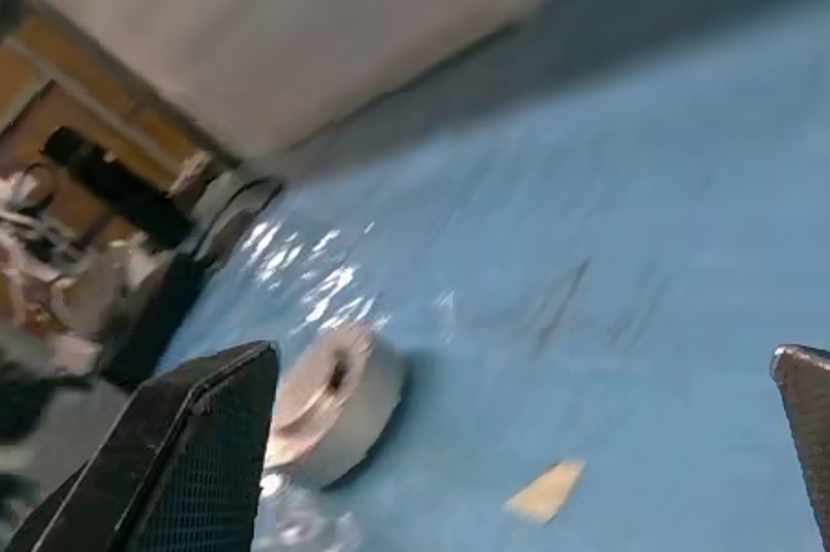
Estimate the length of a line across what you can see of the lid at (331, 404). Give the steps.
Real span ≈ 9.2 cm
Edges: (294, 480), (369, 330)
Apparent span = √((369 − 294)² + (480 − 330)²) = 168 px
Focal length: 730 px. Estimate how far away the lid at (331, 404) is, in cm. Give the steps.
Distance = focal length × real span ÷ apparent span = 730 × 9.2 ÷ 168 = 40.0 cm
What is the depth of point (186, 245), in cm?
106.3
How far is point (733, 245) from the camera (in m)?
0.301
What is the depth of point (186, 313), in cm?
91.7
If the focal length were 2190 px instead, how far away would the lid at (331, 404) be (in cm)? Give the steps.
Distance = focal length × real span ÷ apparent span = 2190 × 9.2 ÷ 168 = 119.9 cm
